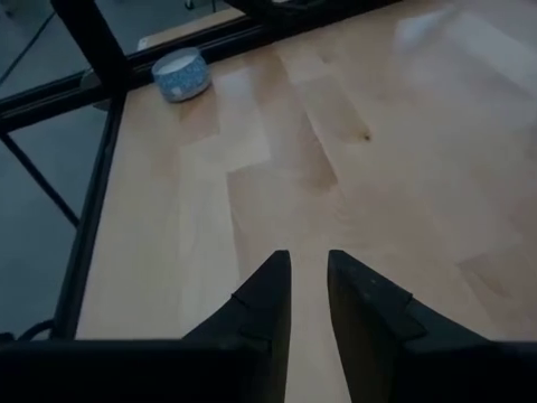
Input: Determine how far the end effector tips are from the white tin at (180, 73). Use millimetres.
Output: 359
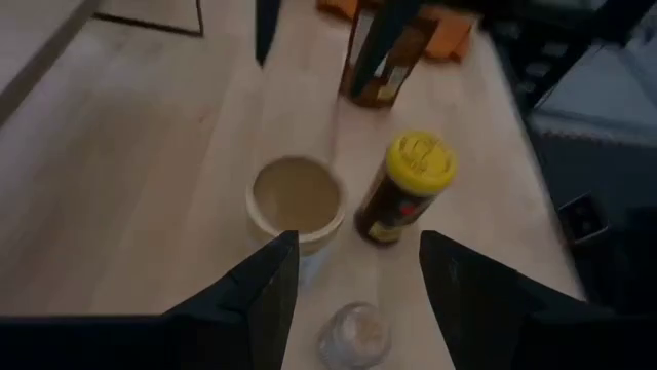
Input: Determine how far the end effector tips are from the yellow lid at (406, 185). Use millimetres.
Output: 125
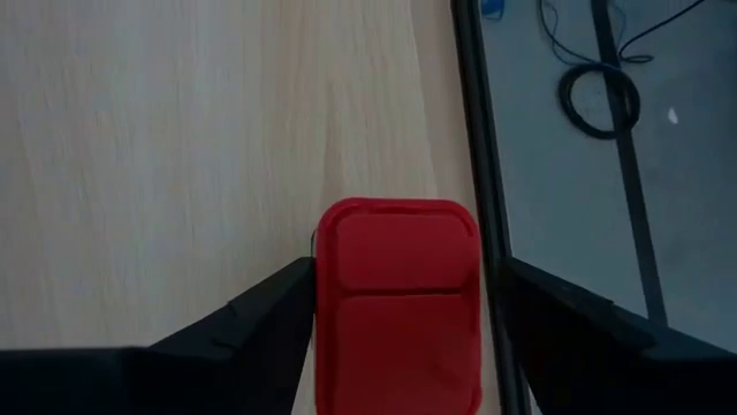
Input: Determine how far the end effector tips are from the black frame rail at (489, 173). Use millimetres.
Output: 249
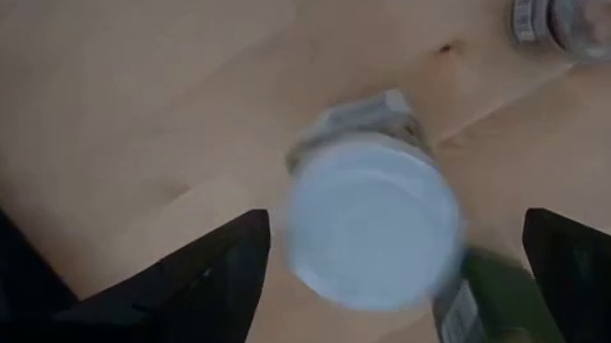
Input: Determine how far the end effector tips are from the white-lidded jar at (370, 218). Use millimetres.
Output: 10
